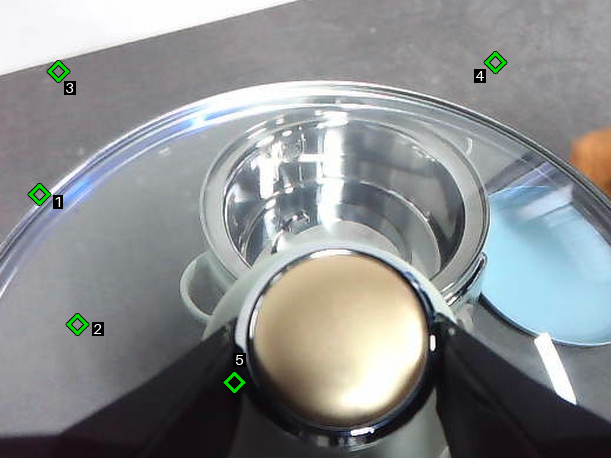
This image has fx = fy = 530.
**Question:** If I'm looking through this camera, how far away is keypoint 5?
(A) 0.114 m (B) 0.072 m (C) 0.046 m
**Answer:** A

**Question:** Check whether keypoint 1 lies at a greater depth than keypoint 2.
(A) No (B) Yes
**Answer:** B

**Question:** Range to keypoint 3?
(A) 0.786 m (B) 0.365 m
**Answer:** A

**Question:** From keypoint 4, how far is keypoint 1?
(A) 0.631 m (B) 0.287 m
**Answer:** A

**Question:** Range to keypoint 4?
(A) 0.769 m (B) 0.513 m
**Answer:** A

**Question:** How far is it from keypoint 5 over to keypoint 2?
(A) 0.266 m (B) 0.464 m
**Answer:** B

